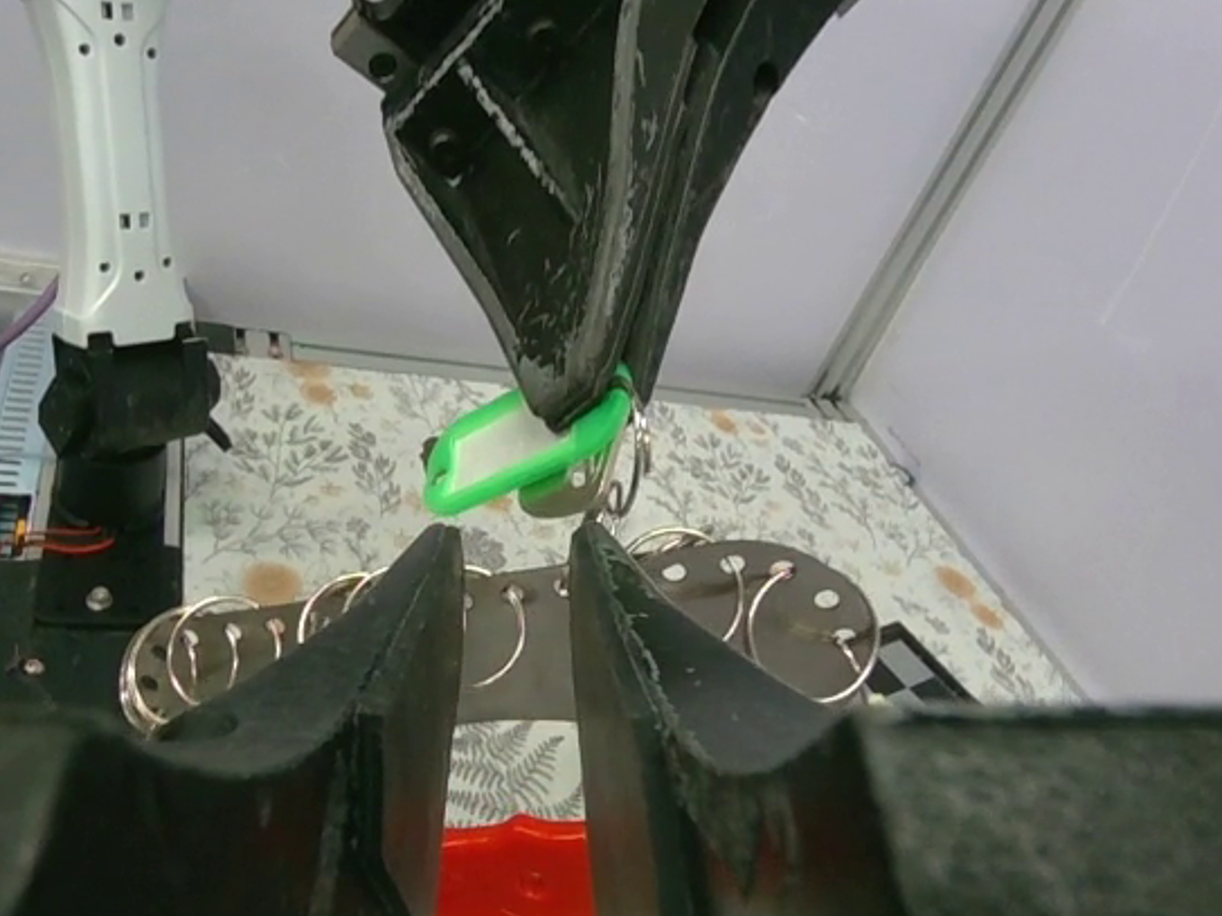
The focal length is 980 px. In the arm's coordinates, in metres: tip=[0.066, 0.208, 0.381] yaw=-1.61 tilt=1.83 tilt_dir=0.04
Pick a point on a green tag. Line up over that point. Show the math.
Green tag: pixel (525, 446)
Where the gripper would land: below the image
Offset right in the image ≈ 0.002 m
Offset up in the image ≈ 0.026 m
Image right, in the arm's axes = (cos(yaw), sin(yaw)) = (cos(-1.61), sin(-1.61)) = (-0.039, -0.999)
Image up, in the arm's axes = (-sin(yaw), cos(yaw)) = (0.999, -0.039)
Move = offset right × image right + offset up × image up = 0.002 × (-0.039, -0.999) + 0.026 × (0.999, -0.039) = (0.026, -0.003) m
New position = tip + move = (0.066, 0.208) + (0.026, -0.003) = (0.092, 0.205) m
Length of the move = √(0.026² + (-0.003)²) = 0.026 m
Lined up before the move (within 0.02 m)? 0.026 ≥ 0.02, so no
